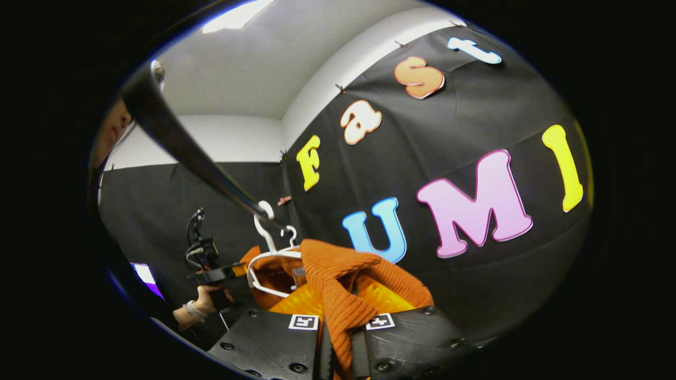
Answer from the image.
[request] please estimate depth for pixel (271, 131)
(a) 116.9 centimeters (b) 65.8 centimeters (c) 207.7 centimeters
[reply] c
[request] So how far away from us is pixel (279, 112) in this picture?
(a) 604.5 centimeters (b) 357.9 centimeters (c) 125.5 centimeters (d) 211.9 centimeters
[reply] d
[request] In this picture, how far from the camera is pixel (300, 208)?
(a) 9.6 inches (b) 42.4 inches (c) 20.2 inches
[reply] b
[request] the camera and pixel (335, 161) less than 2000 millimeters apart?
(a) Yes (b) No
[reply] a
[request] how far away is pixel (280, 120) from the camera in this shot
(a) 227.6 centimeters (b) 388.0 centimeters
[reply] a
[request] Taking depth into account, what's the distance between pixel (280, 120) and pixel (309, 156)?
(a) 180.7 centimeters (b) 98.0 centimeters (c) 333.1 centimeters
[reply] a
